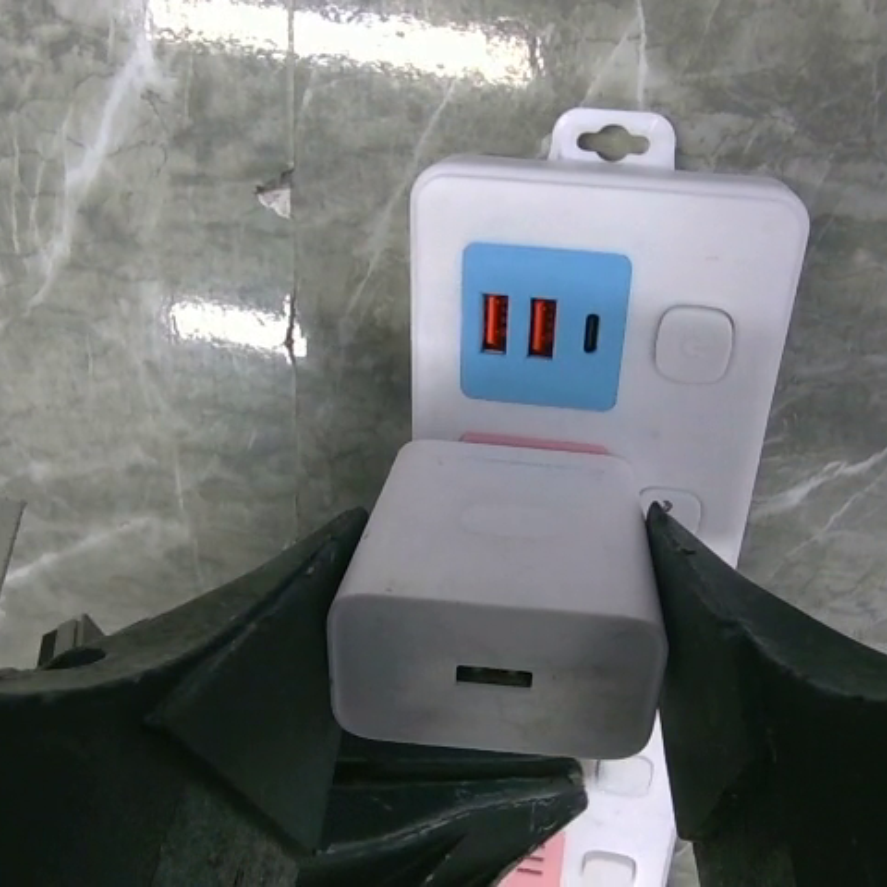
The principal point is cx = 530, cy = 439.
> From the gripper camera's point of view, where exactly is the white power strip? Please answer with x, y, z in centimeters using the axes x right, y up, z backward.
(1.5, 2.7, -14.4)
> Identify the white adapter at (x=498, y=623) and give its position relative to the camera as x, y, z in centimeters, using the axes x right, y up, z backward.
(-0.5, -2.7, -10.7)
